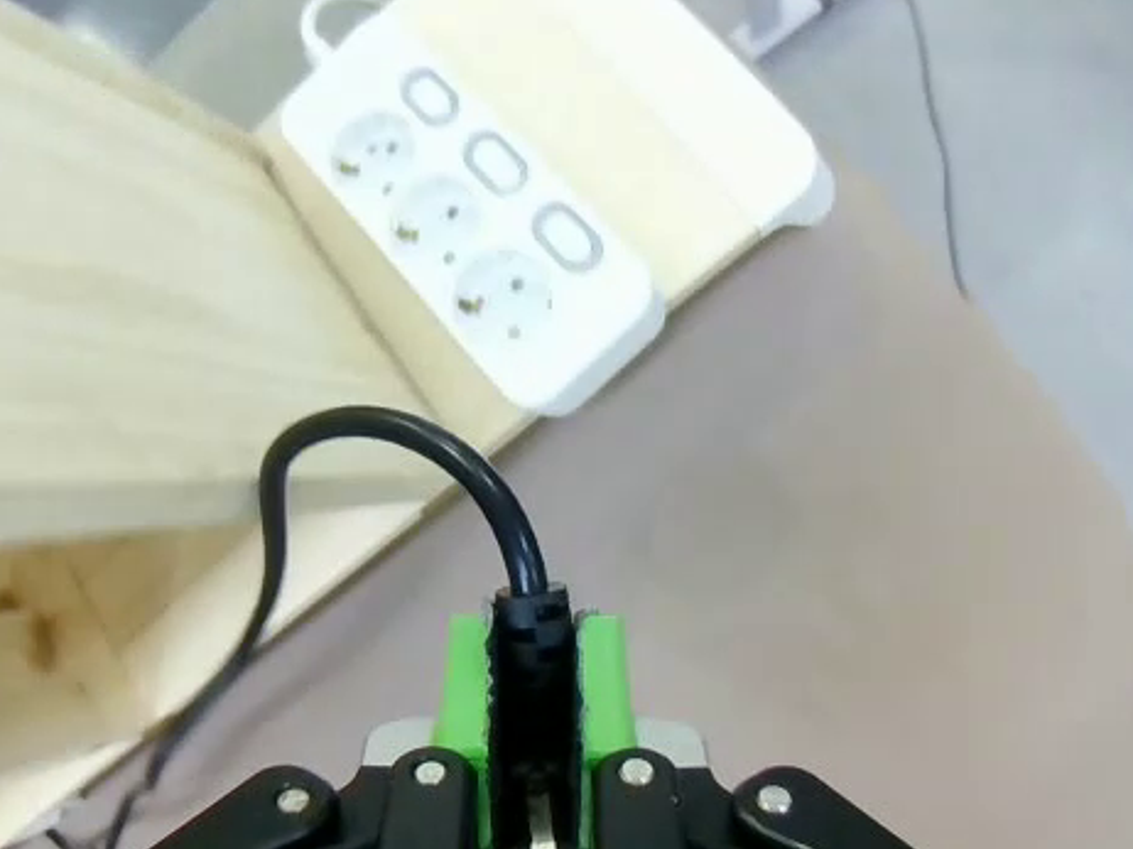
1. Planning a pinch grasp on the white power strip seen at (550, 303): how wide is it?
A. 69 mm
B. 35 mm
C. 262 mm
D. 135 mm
A.
